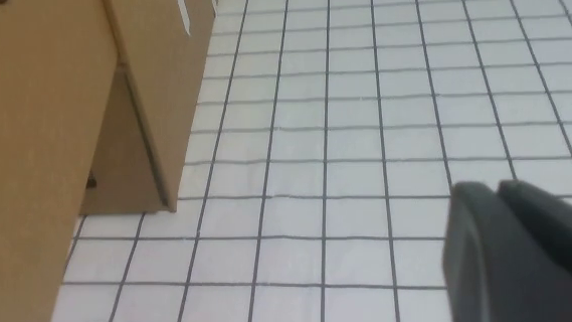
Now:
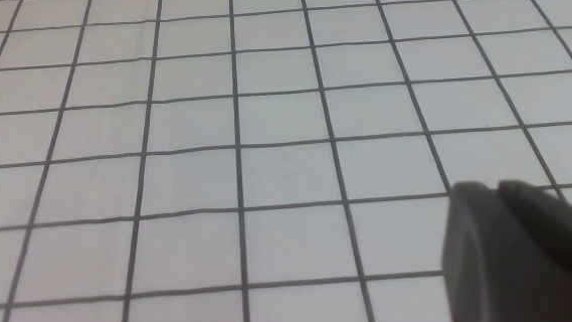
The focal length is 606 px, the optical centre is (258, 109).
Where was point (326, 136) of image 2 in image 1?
out of view
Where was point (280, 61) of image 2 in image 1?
out of view
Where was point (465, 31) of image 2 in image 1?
out of view
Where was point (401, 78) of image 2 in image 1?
out of view
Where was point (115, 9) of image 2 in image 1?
[282, 263]
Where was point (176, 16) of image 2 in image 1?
[341, 280]
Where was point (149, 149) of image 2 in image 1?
out of view
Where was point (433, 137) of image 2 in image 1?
out of view
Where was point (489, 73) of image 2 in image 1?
out of view
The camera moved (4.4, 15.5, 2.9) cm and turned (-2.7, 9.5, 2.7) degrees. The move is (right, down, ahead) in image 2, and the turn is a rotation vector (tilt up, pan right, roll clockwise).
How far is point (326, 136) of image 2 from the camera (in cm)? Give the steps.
In image 1: out of view, so can't triangulate
Estimated depth ≈ 30.7 cm
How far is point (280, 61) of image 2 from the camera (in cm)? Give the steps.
In image 1: out of view, so can't triangulate
Estimated depth ≈ 35.2 cm
